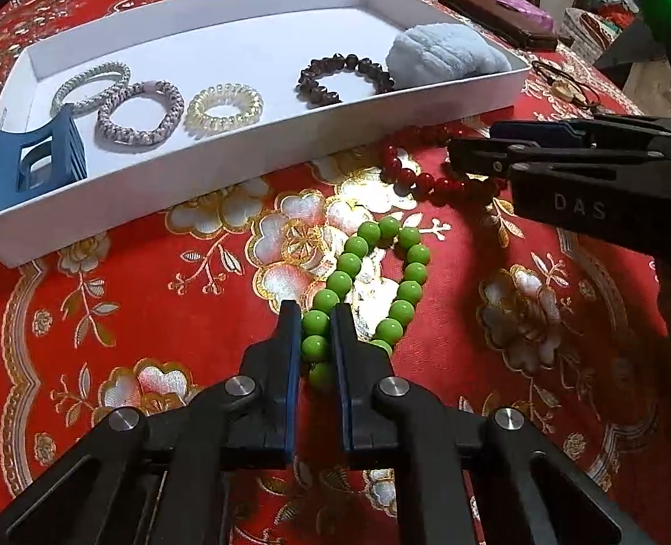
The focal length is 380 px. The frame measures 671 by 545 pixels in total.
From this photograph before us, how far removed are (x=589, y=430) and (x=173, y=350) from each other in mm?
166

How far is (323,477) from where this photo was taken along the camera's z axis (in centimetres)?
10.7

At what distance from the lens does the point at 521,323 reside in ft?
0.47

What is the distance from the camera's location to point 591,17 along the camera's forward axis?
5.621 ft

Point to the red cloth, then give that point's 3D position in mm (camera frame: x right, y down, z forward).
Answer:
[13,347], at (-129, 36, 109)

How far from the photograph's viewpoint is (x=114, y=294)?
13.0cm

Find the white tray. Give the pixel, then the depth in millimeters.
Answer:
[236, 155], 149 millimeters

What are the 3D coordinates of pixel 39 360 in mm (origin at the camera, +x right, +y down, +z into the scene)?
(-113, 38, 109)

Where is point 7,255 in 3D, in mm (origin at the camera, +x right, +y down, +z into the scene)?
(-143, -2, 118)

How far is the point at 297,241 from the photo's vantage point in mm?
153

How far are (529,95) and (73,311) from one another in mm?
337

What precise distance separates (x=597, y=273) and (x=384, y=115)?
0.14 metres

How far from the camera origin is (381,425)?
0.255 ft

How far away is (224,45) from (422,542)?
306 millimetres

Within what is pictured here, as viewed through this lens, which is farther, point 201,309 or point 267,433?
point 201,309

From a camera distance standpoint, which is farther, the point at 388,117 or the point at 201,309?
the point at 388,117

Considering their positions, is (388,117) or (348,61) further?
(348,61)

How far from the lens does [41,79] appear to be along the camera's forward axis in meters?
0.21

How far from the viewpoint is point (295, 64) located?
230 mm
